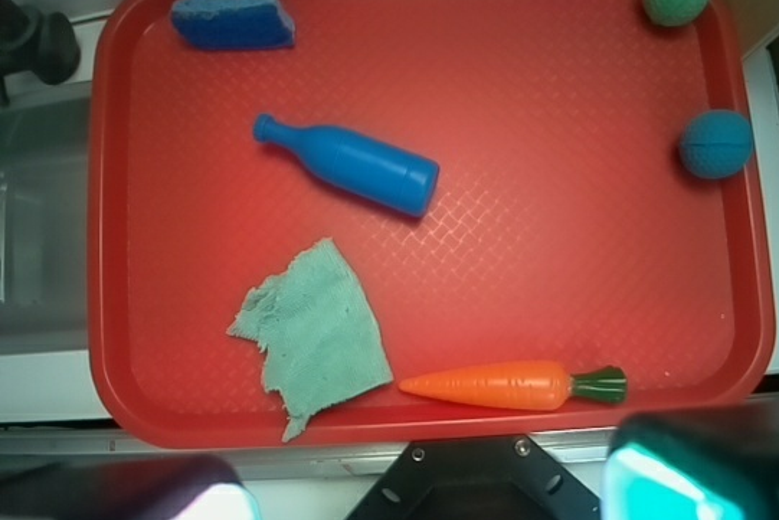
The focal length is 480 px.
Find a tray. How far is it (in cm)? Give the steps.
Location: (576, 251)
Edge pixels: (90, 210), (759, 191)
Size in the image = √((759 - 90)² + (210 - 191)²) = 669 px
Actual size ≈ 41.7 cm
Depth = focal length · actual size / size in the image = 480 · 41.7 / 669 = 29.9 cm
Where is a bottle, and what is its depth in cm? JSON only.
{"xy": [352, 164], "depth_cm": 27.7}
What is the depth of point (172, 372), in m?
0.291
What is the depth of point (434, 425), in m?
0.273
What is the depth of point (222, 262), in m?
0.295
